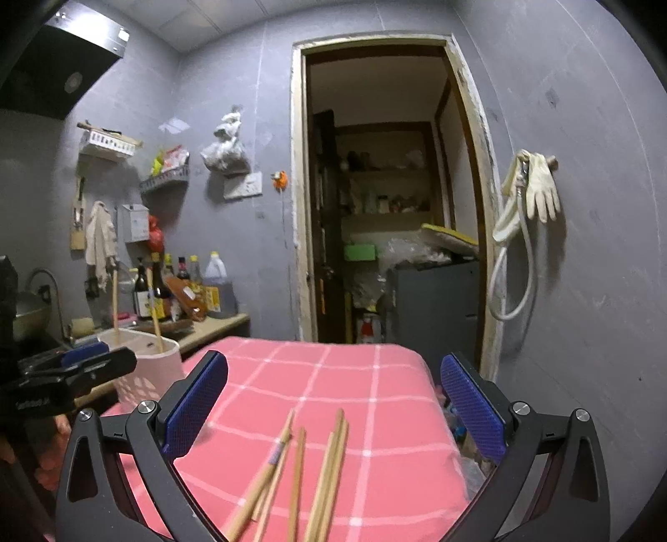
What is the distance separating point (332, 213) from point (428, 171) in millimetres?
964

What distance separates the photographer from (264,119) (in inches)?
34.89

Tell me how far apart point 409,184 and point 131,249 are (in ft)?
6.760

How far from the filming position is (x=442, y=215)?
75.37 inches

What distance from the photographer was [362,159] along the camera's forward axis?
2.068 metres

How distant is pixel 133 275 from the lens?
894mm

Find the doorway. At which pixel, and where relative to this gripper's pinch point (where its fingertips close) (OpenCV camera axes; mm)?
(387, 200), offset (479, -701, 1953)

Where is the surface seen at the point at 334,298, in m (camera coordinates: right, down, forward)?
(0.025, 0.134, 1.695)

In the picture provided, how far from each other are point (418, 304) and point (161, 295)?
114.4 centimetres

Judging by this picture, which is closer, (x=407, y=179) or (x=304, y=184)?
(x=304, y=184)

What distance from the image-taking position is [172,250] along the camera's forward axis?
102.5 cm

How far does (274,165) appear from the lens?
2.953 feet

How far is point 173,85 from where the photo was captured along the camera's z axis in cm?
96.0

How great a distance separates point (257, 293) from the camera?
96.1 centimetres

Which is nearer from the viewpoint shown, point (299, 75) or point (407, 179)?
point (299, 75)

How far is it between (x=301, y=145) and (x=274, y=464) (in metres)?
0.970

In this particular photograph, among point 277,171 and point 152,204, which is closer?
point 277,171

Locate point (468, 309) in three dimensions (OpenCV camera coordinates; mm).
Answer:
(703, 161, 1172)
